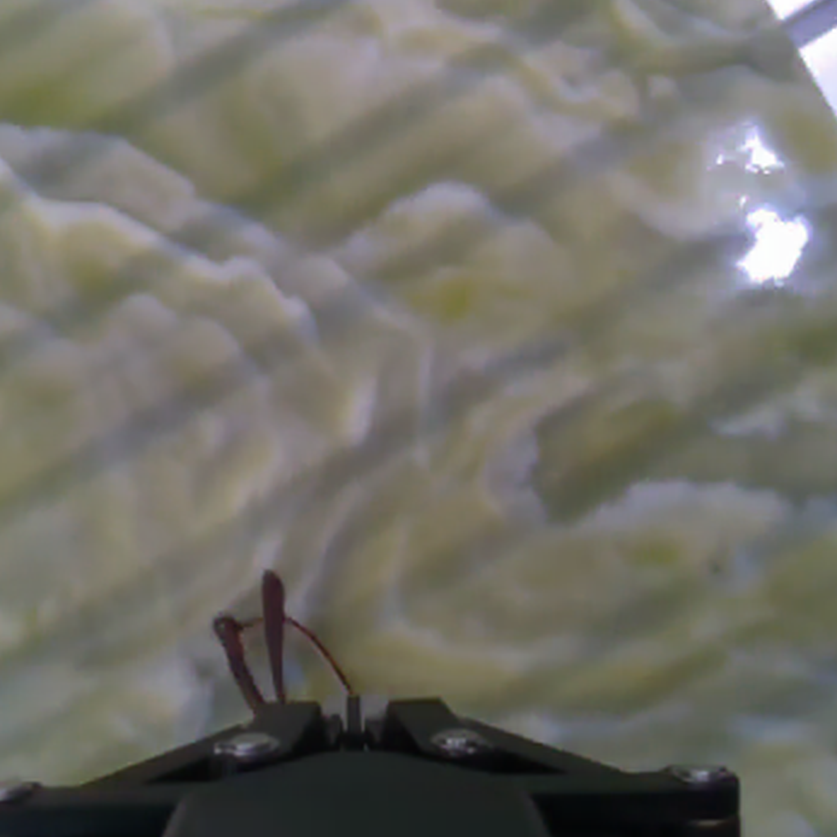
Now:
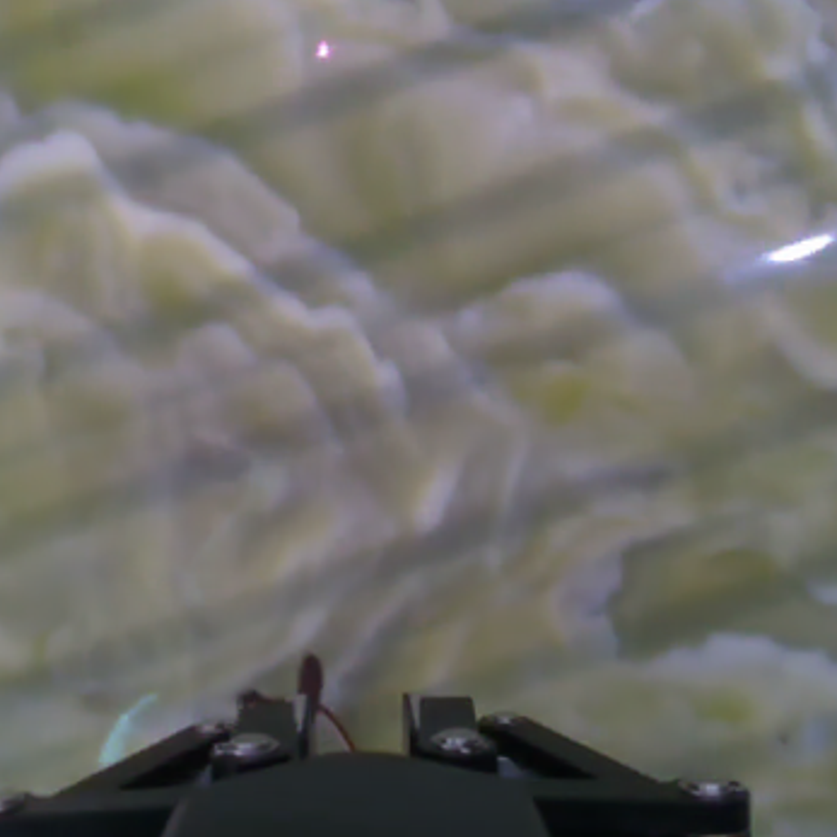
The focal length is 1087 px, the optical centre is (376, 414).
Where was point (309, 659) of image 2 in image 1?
[271, 578]
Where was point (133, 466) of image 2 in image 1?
[86, 435]
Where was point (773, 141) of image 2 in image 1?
[592, 32]
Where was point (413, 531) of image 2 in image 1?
[345, 445]
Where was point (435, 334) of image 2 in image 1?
[331, 264]
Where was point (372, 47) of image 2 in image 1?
[229, 22]
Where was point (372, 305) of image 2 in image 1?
[271, 249]
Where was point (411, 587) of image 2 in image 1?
[353, 495]
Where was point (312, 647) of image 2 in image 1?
[275, 569]
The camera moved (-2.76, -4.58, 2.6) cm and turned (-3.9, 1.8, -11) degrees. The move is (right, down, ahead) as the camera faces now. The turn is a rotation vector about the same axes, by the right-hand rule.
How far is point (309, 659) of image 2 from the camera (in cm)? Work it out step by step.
Match in image 1: (271, 578)
Lens distortion: small
Corrected for the turn = (271, 578) rotated by (3.9, -1.8, 11) degrees = (215, 478)
Shift in y = 478 - 659 = -181 px
Pixels from centre = 478 - 414 = 64 px
Depth = (focal length × move down - pixels from centre × move ahead) / shift = (1087 × (-4.58) - 64 × 2.6) / (-181) = (-4978.46 - 166.4) / (-181) = -5144.86 / (-181) = 28.4 cm
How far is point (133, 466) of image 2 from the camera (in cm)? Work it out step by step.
Match in image 1: (86, 435)
Lens distortion: small
Corrected for the turn = (86, 435) rotated by (3.9, -1.8, 11) degrees = (57, 302)
Shift in y = 302 - 466 = -164 px
Pixels from centre = 302 - 414 = -112 px
Depth = (focal length × move down - pixels from centre × move ahead) / shift = (1087 × (-4.58) - (-112) × 2.6) / (-164) = (-4978.46 - (-291.2)) / (-164) = -4687.26 / (-164) = 28.6 cm
